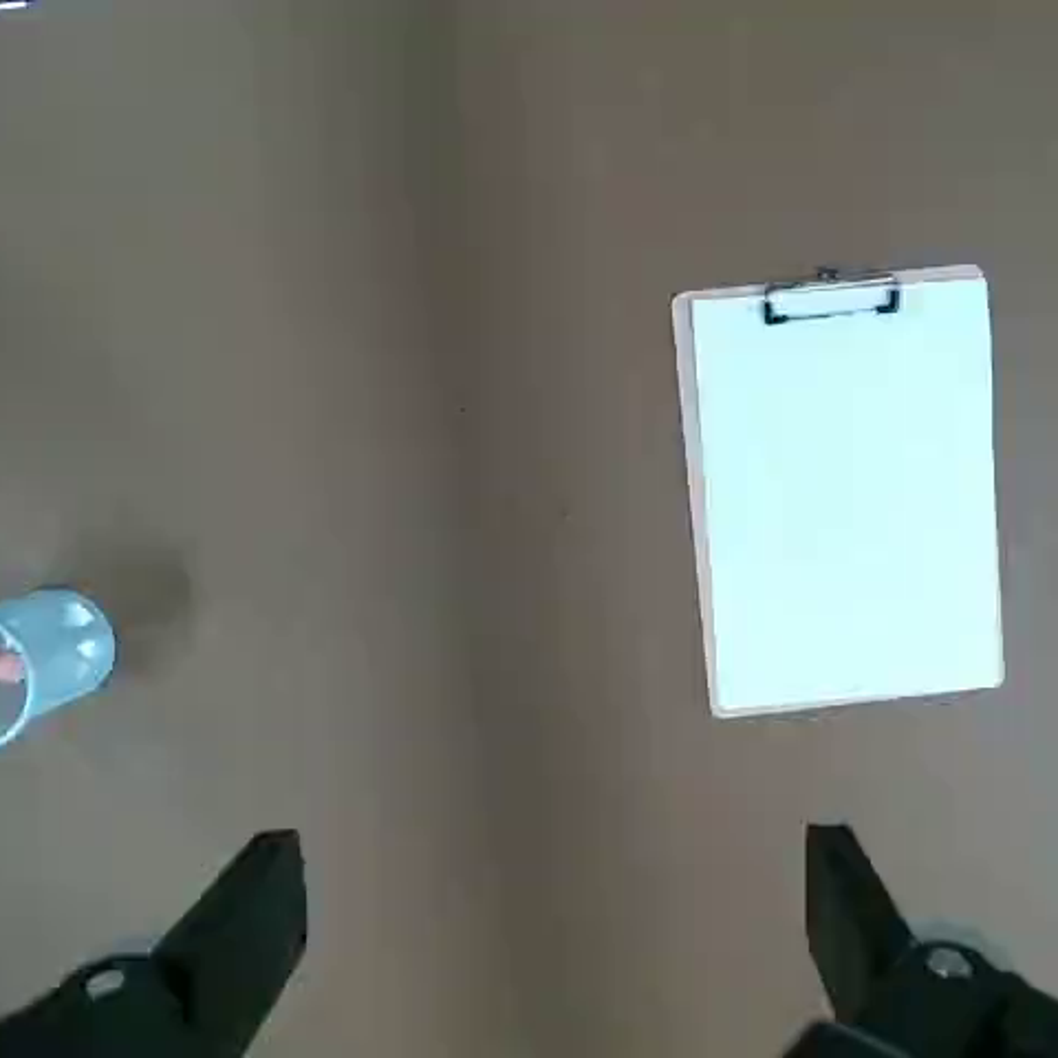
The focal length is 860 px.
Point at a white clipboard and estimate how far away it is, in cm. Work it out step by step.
Location: (849, 497)
Edge pixels: (828, 277), (865, 701)
Span in pixels = √((865 − 828)² + (701 − 277)²) = 426 px
True span ≈ 30.6 cm
Distance = focal length × true span ÷ span in pixels = 860 × 30.6 ÷ 426 = 61.8 cm
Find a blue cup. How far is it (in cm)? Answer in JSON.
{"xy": [69, 644], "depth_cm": 56.5}
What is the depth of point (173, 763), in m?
0.625
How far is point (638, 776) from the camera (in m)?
0.633
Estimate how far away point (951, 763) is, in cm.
63.7
